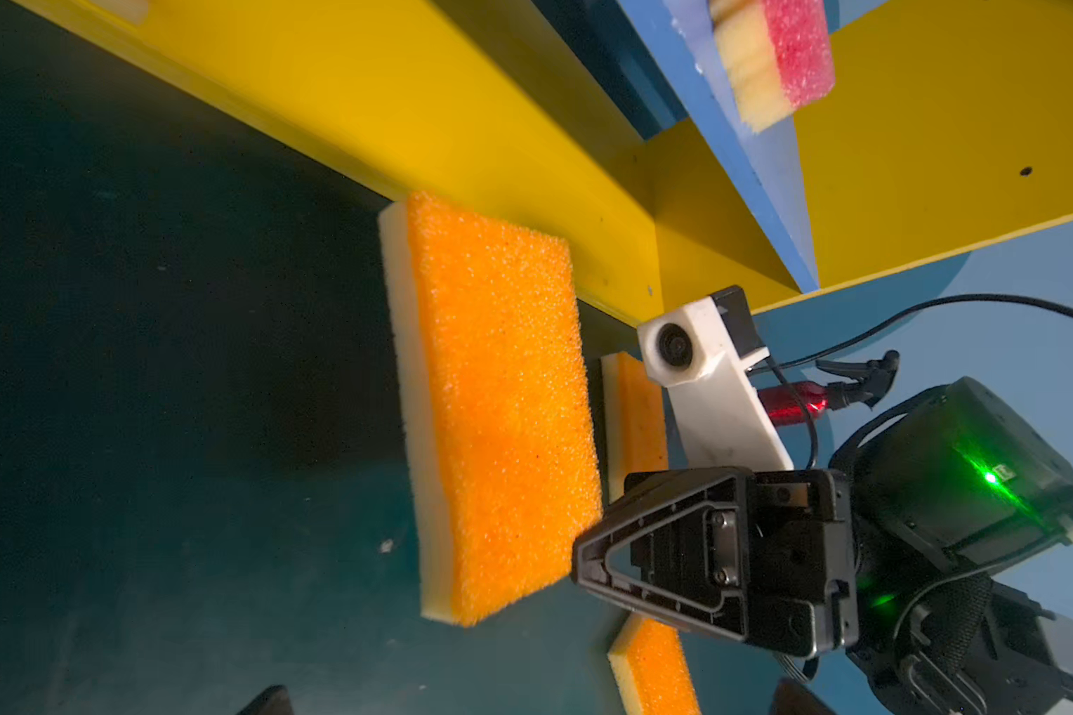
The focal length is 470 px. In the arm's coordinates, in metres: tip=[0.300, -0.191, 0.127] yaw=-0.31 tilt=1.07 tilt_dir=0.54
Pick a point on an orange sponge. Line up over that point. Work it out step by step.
Orange sponge: pixel (506, 487)
Going straight down, the gripper lands at: (268, 639)
Gap right in the image ~ 0.031 m
Gap up in the image ~ 0.045 m
Image right, in the arm's axes = (cos(yaw), sin(yaw)) = (cos(-0.31), sin(-0.31)) = (0.952, -0.305)
Image up, in the arm's axes = (-sin(yaw), cos(yaw)) = (0.305, 0.952)
Move = gap right * image right + gap up * image up = 0.031 * (0.952, -0.305) + 0.045 * (0.305, 0.952) = (0.043, 0.033) m
Goal = tip + move = (0.300, -0.191) + (0.043, 0.033) = (0.343, -0.158) m
Length of the move = sqrt(0.043**2 + 0.033**2) = 0.054 m
Lined up before the move (within 0.02 m)? 0.054 >= 0.02, so no
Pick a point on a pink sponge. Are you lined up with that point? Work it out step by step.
Pink sponge: pixel (768, 15)
Going straight down, the gripper lands at: (268, 639)
Gap right in the image ~ 0.102 m
Gap up in the image ~ 0.232 m
Image right, in the arm's axes = (cos(yaw), sin(yaw)) = (cos(-0.31), sin(-0.31)) = (0.952, -0.305)
Image up, in the arm's axes = (-sin(yaw), cos(yaw)) = (0.305, 0.952)
Move = gap right * image right + gap up * image up = 0.102 * (0.952, -0.305) + 0.232 * (0.305, 0.952) = (0.168, 0.190) m
Goal = tip + move = (0.300, -0.191) + (0.168, 0.190) = (0.468, -0.001) m
Length of the move = sqrt(0.168**2 + 0.190**2) = 0.254 m
Lined up (within 0.02 m)? 0.254 >= 0.02, so no
